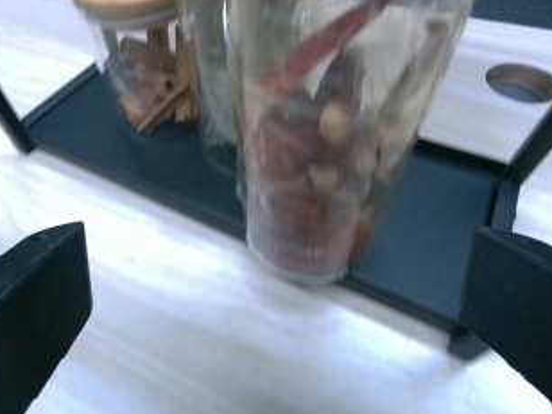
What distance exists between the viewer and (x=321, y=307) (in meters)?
0.196

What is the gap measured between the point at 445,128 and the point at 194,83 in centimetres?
17.8

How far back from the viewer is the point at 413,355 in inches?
7.20

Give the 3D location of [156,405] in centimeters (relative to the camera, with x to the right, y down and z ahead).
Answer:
(-5.3, 8.8, 16.6)

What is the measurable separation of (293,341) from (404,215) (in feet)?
0.288

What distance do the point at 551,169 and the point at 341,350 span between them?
17.7cm

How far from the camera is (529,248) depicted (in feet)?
0.258

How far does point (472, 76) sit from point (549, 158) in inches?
3.59

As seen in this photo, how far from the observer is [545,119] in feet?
0.627

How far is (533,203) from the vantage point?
0.237 m

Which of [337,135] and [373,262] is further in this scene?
[373,262]

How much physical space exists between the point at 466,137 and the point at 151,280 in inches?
8.72

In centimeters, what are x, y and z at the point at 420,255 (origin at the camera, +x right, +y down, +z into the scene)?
(7.0, 2.4, 19.9)

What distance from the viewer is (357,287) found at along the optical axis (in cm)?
19.6

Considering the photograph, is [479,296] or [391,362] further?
[391,362]

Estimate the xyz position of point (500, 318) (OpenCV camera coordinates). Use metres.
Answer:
(0.045, 0.022, 0.082)

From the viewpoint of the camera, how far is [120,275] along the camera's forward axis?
204 millimetres

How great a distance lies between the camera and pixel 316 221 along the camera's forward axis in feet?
0.495

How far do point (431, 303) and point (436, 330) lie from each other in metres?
0.019

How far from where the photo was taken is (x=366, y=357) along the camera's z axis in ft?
0.596

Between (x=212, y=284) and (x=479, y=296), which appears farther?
(x=212, y=284)

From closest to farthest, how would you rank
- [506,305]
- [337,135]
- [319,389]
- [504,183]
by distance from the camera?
[506,305] < [337,135] < [319,389] < [504,183]

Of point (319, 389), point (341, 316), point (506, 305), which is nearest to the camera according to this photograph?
point (506, 305)
